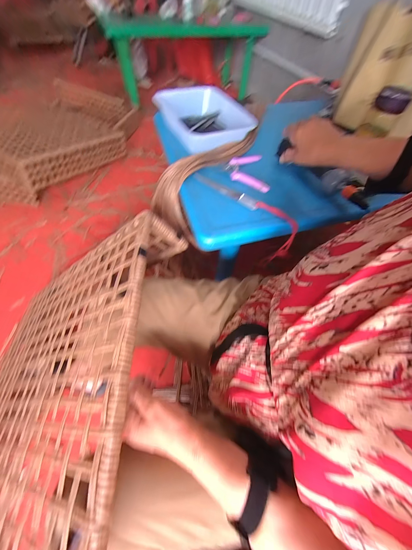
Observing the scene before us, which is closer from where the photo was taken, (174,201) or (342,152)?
(342,152)

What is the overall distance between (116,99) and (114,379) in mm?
2191

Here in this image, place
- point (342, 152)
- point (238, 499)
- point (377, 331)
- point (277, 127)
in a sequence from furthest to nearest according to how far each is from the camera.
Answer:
point (277, 127) → point (342, 152) → point (238, 499) → point (377, 331)

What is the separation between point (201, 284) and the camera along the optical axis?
446 mm

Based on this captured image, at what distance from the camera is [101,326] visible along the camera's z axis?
34.2cm

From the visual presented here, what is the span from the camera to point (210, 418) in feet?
1.148

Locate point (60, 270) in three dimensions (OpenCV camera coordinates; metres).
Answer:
(-0.660, -0.018, 0.940)

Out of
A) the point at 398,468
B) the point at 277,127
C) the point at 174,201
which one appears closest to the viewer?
the point at 398,468

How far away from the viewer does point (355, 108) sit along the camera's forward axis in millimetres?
743

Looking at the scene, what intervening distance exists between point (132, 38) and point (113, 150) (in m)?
1.470

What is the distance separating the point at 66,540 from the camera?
0.214m

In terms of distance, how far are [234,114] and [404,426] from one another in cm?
81.2

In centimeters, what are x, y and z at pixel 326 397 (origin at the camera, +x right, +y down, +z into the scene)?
(10.2, 10.3, 17.5)

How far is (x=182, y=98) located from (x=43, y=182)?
2.578ft

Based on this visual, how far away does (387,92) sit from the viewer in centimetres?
53.6

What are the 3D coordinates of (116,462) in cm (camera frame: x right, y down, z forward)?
(-10.0, 20.8, 23.1)

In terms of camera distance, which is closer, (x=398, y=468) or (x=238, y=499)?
(x=398, y=468)

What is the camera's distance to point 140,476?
0.257 meters

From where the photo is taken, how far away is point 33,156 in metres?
0.909

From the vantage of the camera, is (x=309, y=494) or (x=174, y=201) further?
(x=174, y=201)

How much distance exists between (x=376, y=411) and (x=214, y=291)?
1.048ft

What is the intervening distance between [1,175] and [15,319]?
75.2 centimetres

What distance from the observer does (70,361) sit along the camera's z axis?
359 mm
